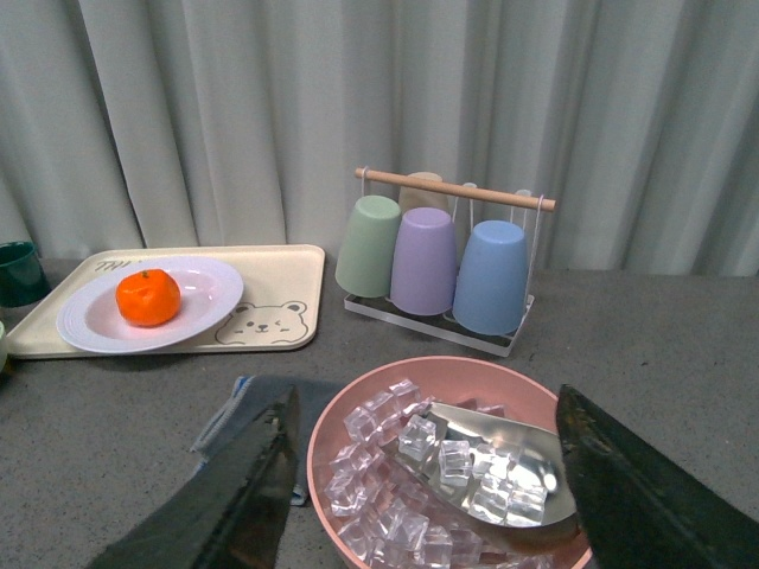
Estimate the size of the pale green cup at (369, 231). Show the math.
True size ≈ 12.2 cm
Edges: (360, 295), (375, 195)
Apparent size = sqrt((375 - 360)^2 + (295 - 195)^2) = 101 px
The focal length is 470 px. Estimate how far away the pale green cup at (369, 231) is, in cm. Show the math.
Distance from the camera = focal length * true size / apparent size = 470 * 12.2 / 101 = 56.8 cm
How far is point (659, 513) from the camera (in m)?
0.068
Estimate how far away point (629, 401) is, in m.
0.500
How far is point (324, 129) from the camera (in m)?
0.663
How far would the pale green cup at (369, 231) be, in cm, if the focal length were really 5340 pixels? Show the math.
Distance from the camera = focal length * true size / apparent size = 5340 * 12.2 / 101 = 645.0 cm
